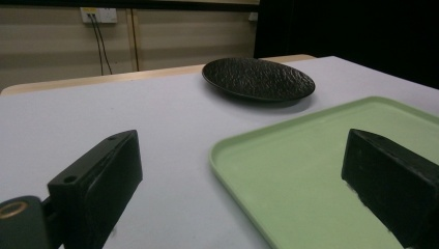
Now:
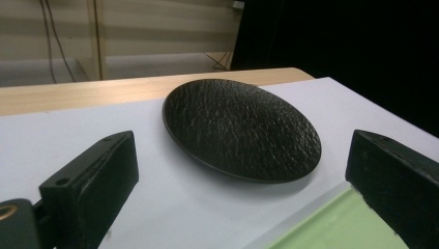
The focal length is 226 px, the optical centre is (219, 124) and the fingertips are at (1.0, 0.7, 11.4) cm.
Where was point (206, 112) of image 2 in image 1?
[231, 76]
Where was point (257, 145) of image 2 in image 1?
[268, 90]
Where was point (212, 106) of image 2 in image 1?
[235, 73]
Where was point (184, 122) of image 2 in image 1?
[216, 79]
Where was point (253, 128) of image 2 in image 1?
[265, 82]
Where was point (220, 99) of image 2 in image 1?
[240, 69]
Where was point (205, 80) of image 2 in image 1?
[228, 58]
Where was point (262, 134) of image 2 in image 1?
[272, 85]
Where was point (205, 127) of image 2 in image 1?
[231, 82]
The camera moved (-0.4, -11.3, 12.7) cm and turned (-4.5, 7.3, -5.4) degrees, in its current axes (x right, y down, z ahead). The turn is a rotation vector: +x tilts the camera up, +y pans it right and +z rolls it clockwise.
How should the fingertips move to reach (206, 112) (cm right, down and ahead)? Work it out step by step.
Match in image 1: (231, 76)
Lens distortion: small
Without the rotation = (231, 76) rotated by (4.5, -7.3, 5.4) degrees = (208, 57)
Shift in y = 57 - 112 = -55 px
Pixels from centre = 57 - 124 = -67 px
Depth = (focal length * move down - pixels from centre * move ahead) / shift = (226 * (-11.3) - (-67) * 12.7) / (-55) = (-2553.8 - (-850.9)) / (-55) = -1702.9 / (-55) = 31.0 cm
Right of the camera = (x - centre x) * depth / focal length = (206 - 219) * 31.0 / 226 = -1.8 cm
Down from the camera = (y - centre y) * depth / focal length = (112 - 124) * 31.0 / 226 = -1.6 cm
Offset = (right, down, depth) - fingertips = (-1.8, -1.6, 31.0) - (1.0, 0.7, 11.4) = (-2.8, -2.3, 19.6) cm
Is that point where the fingertips would close? no
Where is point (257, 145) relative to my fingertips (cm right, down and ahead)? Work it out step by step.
Match in image 1: (268, 90)
Lens distortion: small
Without the rotation = (268, 90) rotated by (4.5, -7.3, 5.4) degrees = (243, 76)
Shift in y = 76 - 145 = -69 px
Pixels from centre = 76 - 124 = -48 px
Depth = (focal length * move down - pixels from centre * move ahead) / shift = (226 * (-11.3) - (-48) * 12.7) / (-69) = (-2553.8 - (-609.6)) / (-69) = -1944.2 / (-69) = 28.2 cm
Right of the camera = (x - centre x) * depth / focal length = (257 - 219) * 28.2 / 226 = 4.7 cm
Down from the camera = (y - centre y) * depth / focal length = (145 - 124) * 28.2 / 226 = 2.6 cm
Offset = (right, down, depth) - fingertips = (4.7, 2.6, 28.2) - (1.0, 0.7, 11.4) = (3.7, 1.9, 16.8) cm
Is that point where the fingertips would close? no
